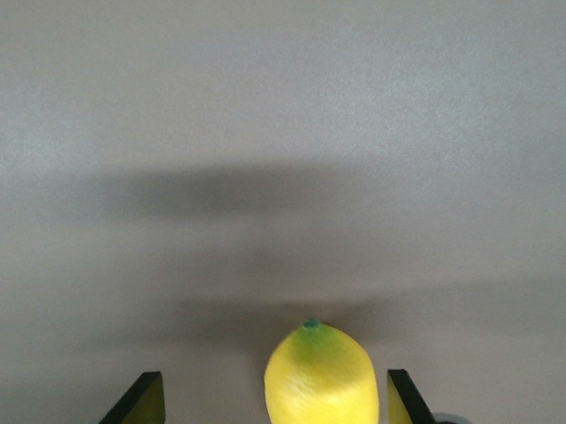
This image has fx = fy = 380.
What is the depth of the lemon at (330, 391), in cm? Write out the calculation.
Real size: about 5.4 cm
Opposite edges: (268, 407), (375, 380)
Apparent size = sqrt((375 - 268)^2 + (407 - 380)^2) = 110 px
Distance from the camera = focal length * real size / apparent size = 380 * 5.4 / 110 = 18.7 cm
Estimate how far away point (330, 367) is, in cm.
17.8
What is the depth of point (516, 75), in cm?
19.9
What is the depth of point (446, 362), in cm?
23.3
